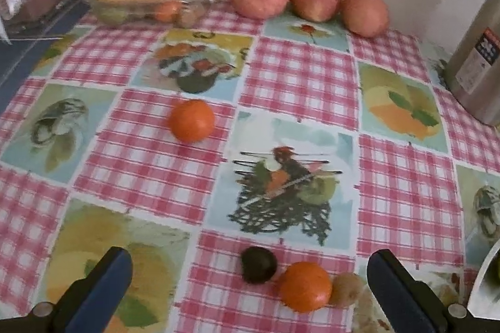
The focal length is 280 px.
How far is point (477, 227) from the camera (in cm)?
21.4
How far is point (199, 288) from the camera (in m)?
0.183
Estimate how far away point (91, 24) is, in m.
0.335
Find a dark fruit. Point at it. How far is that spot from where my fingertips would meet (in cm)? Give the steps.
Where the fingertips would meet: at (246, 240), depth: about 13.1 cm
Dark fruit: at (259, 260), depth: about 18.0 cm
Ahead = object depth - fingertip depth = 18.0 - 13.1 = 4.9 cm
Right of the fingertips: about 0.8 cm
Down from the fingertips: about 2.7 cm
Distance = sqrt(ahead^2 + right^2 + down^2) = sqrt(4.9^2 + 0.8^2 + 2.7^2) = 5.7 cm
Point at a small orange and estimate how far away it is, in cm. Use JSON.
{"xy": [305, 285], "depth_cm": 16.2}
